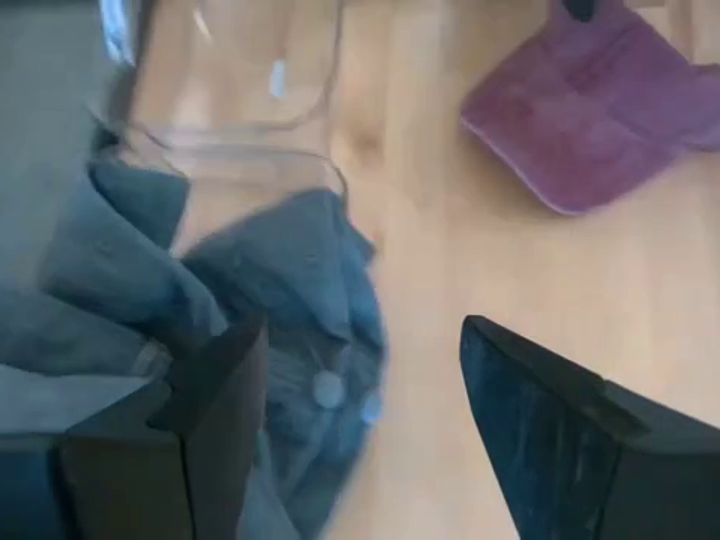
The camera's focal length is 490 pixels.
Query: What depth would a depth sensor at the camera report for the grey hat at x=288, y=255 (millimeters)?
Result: approximately 236 millimetres
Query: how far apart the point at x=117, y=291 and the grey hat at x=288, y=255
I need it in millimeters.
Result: approximately 84 millimetres
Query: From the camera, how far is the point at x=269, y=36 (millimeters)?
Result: approximately 445 millimetres
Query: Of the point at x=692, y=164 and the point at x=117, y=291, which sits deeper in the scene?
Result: the point at x=692, y=164
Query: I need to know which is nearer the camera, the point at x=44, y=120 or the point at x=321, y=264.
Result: the point at x=321, y=264
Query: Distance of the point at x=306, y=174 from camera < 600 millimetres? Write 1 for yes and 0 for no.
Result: 1
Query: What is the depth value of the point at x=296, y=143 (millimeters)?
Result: approximately 410 millimetres
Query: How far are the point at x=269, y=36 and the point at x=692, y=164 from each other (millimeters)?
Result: approximately 369 millimetres
